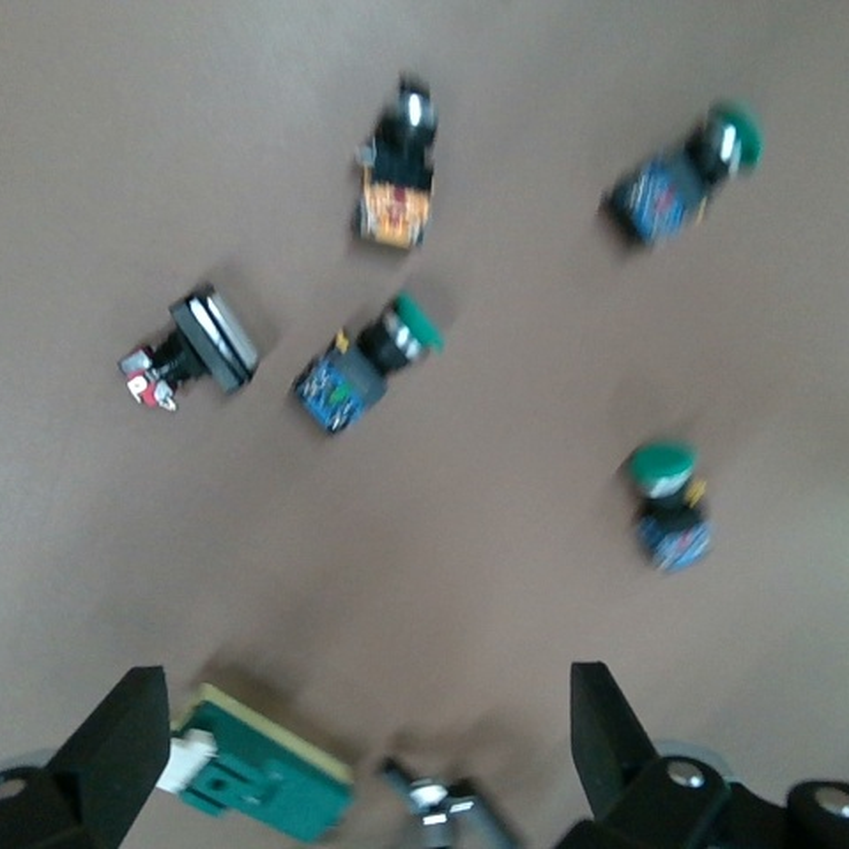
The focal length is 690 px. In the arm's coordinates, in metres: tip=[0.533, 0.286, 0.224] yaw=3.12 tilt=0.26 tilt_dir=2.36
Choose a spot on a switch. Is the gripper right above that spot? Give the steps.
Switch: at (260, 779)
Spot straight below the gripper: (312, 417)
Error right in the image ≈ -0.043 m
Error up in the image ≈ -0.209 m
Image right, in the arm's axes = (cos(yaw), sin(yaw)) = (cos(3.12), sin(3.12)) = (-1.000, 0.022)
Image up, in the arm's axes = (-sin(yaw), cos(yaw)) = (-0.022, -1.000)
Move = error right × image right + error up × image up = -0.043 × (-1.000, 0.022) + (-0.209) × (-0.022, -1.000) = (0.048, 0.208) m
New position = tip + move = (0.533, 0.286) + (0.048, 0.208) = (0.581, 0.494) m
Length of the move = √(0.048² + 0.208²) = 0.213 m
Lined up (within 0.02 m)? 0.213 ≥ 0.02, so no
